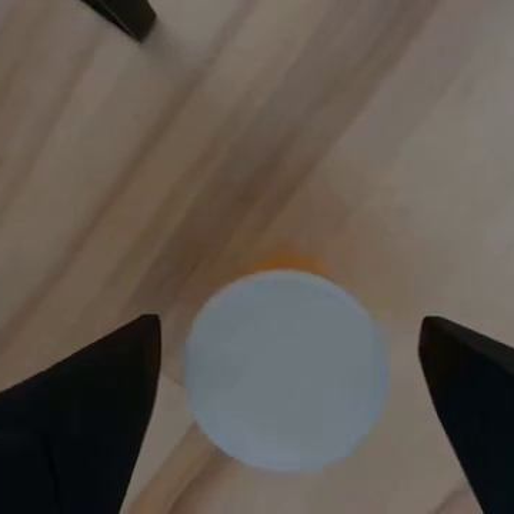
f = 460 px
the orange bottle grasp width ... 4 centimeters
the orange bottle distance from lens ... 10 centimeters
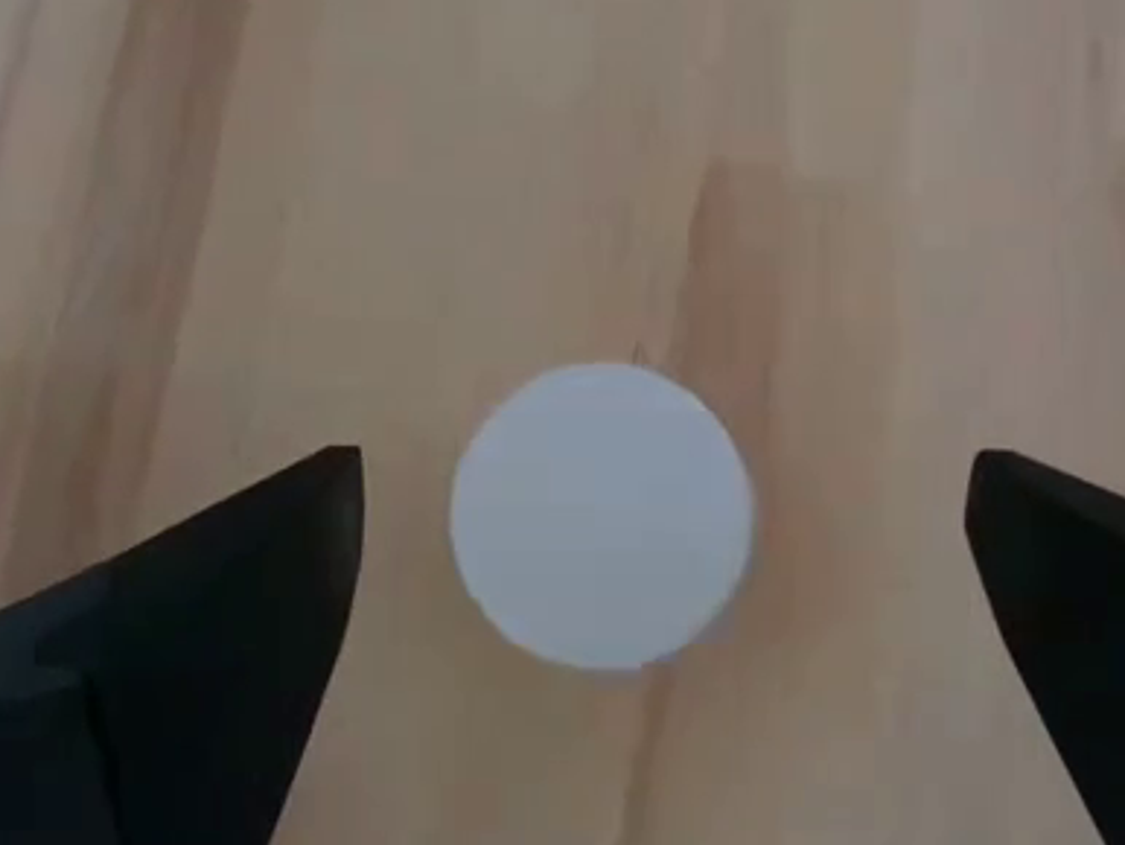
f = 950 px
the white cap grasp width ... 4 centimeters
the white cap distance from lens ... 14 centimeters
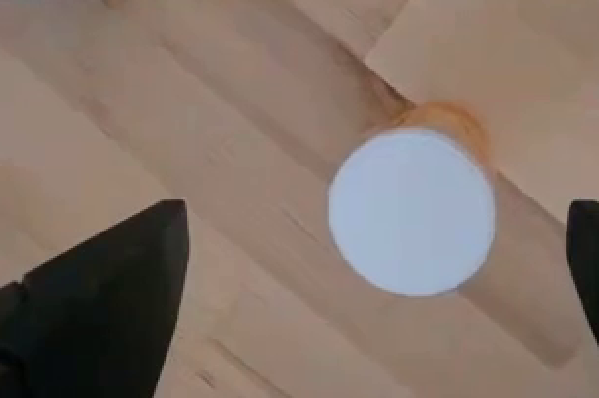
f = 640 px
the white cap distance from lens ... 17 centimeters
